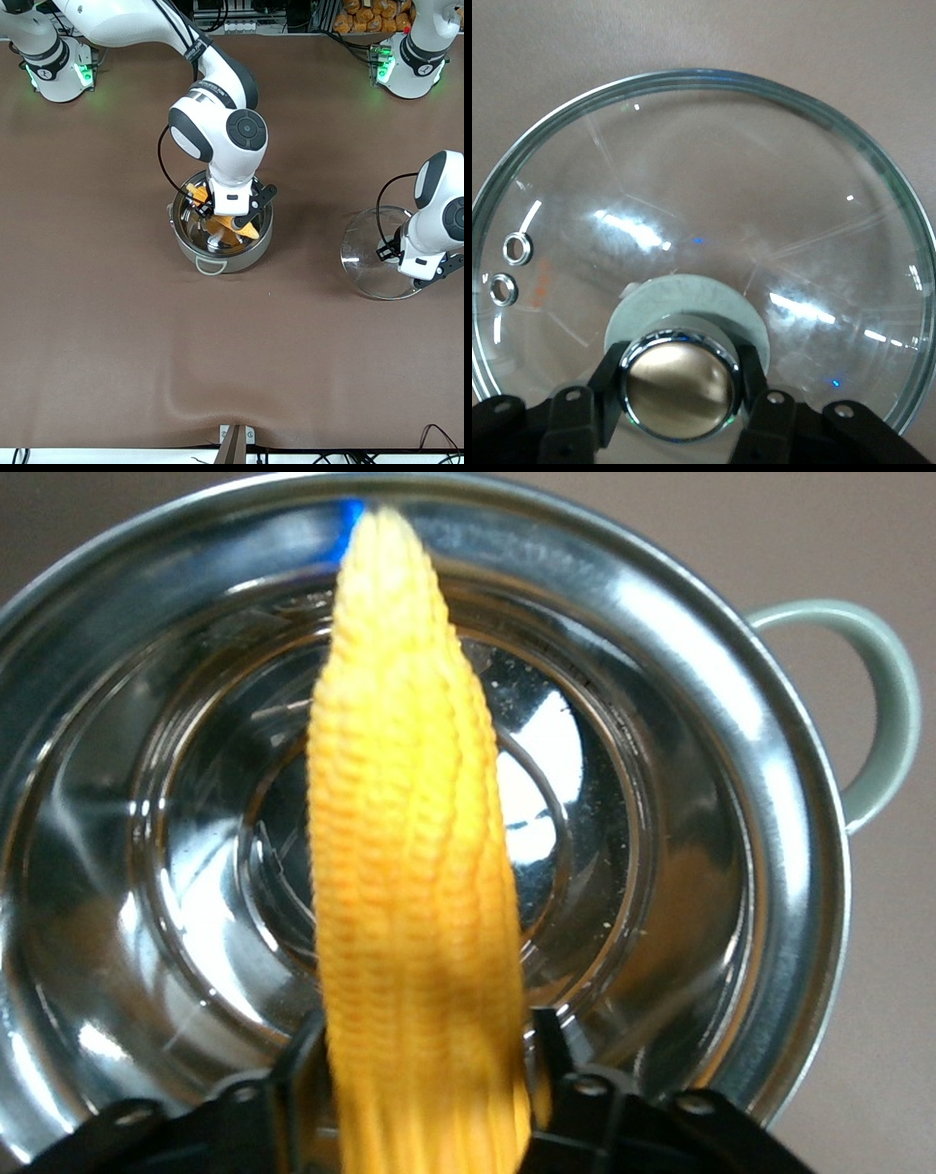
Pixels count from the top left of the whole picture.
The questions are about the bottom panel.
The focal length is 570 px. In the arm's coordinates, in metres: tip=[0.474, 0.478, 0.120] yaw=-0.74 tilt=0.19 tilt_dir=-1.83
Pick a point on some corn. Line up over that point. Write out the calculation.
Corn: at (413, 881)
Where the gripper would land: (434, 1031)
Gap right in the image ~ -0.003 m
Gap up in the image ~ 0.054 m
Image right, in the arm's axes = (cos(yaw), sin(yaw)) = (cos(-0.74), sin(-0.74)) = (0.738, -0.674)
Image up, in the arm's axes = (-sin(yaw), cos(yaw)) = (0.674, 0.738)
Move = gap right * image right + gap up * image up = -0.003 * (0.738, -0.674) + 0.054 * (0.674, 0.738) = (0.034, 0.042) m
New position = tip + move = (0.474, 0.478) + (0.034, 0.042) = (0.508, 0.520) m
Length of the move = sqrt(0.034**2 + 0.042**2) = 0.054 m
Lined up before moving (within 0.02 m)? 0.054 >= 0.02, so no
